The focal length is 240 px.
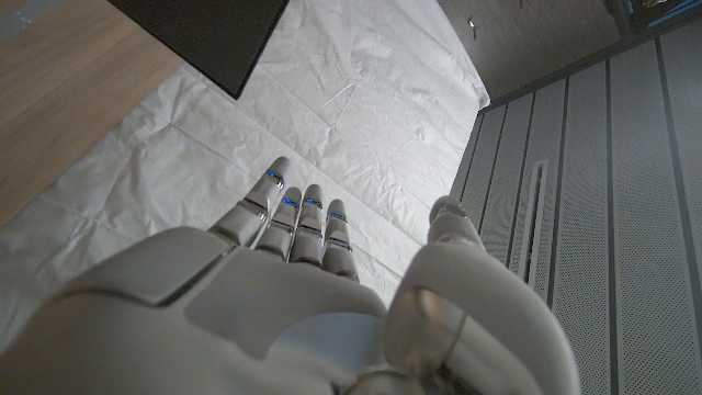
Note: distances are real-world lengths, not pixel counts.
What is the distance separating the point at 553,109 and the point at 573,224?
31.78 inches

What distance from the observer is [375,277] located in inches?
27.46

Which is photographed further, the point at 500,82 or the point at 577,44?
the point at 500,82

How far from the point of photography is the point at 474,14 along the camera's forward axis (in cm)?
155.5

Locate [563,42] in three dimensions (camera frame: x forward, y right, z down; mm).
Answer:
(1551, 1386, -950)

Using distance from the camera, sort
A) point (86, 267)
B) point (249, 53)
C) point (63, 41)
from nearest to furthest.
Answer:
1. point (249, 53)
2. point (63, 41)
3. point (86, 267)

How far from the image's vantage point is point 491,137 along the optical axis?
184.6cm

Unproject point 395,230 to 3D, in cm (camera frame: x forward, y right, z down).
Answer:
(76.0, 15.4, 8.0)

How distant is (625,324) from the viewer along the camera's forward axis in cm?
89.1

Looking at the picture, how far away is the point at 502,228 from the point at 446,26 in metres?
1.041

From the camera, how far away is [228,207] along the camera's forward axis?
50.5 centimetres

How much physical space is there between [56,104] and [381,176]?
643mm

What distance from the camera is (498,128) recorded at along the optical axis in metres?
1.836

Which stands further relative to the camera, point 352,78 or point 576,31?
point 576,31

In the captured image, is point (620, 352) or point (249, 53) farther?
point (620, 352)

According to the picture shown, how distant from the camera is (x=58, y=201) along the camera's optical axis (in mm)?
378

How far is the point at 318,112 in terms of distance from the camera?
655mm

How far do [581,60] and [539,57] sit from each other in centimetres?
24.3

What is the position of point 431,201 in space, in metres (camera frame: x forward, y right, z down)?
(0.855, 0.301, -0.006)

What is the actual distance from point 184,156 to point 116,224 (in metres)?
0.152

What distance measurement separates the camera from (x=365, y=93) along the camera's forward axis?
746mm

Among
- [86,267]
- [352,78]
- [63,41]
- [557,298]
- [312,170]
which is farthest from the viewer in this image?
[557,298]

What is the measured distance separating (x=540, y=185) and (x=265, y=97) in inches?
60.36
